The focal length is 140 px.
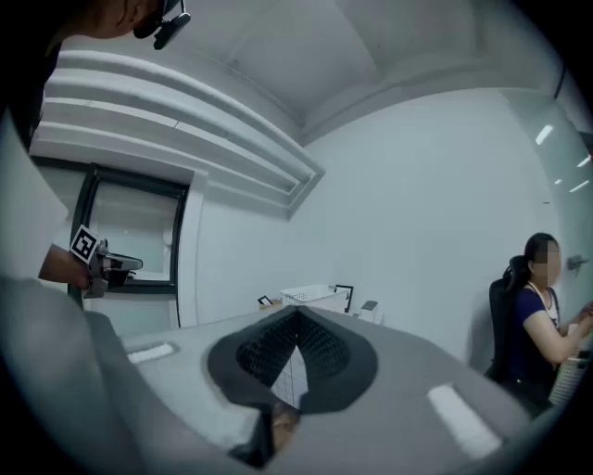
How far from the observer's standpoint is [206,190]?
99.4 centimetres

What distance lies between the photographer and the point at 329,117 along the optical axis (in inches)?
61.20

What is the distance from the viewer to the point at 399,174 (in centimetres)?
87.9

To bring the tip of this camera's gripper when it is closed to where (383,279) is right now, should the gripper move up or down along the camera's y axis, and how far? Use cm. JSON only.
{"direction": "down", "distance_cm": 26.3}

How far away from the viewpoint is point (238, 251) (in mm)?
1164

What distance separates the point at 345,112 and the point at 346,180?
1113 millimetres

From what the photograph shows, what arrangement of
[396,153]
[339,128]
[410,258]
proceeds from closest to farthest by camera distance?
[410,258], [396,153], [339,128]

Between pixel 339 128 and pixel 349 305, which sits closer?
pixel 349 305

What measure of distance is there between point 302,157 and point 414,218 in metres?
1.013

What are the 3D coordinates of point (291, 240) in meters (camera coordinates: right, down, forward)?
(-0.070, 0.051, 1.582)

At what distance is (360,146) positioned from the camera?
111.5 cm

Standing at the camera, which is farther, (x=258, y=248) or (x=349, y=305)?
(x=258, y=248)

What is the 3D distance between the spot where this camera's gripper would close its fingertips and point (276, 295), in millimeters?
1431

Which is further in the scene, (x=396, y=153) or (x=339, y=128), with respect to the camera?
(x=339, y=128)

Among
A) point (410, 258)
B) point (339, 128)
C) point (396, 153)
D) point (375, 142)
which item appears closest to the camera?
point (410, 258)

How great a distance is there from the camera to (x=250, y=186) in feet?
4.328

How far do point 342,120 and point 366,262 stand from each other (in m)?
1.725

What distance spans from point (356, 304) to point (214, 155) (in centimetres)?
175.3

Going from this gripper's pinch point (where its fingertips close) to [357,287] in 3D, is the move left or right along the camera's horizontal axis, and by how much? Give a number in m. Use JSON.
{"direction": "right", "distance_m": 0.480}

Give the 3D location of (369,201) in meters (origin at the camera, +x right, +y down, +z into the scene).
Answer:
(0.578, -0.278, 1.038)

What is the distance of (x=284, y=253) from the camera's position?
1.561 metres

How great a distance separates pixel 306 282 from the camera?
1.364 m

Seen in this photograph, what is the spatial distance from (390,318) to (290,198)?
1571 mm

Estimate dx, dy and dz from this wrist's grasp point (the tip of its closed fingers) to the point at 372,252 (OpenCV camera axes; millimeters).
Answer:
(573, 73, 879)

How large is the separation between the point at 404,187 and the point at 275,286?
4.785 ft

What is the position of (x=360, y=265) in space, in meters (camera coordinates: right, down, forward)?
(0.497, 0.232, 1.030)

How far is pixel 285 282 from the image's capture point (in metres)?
1.517
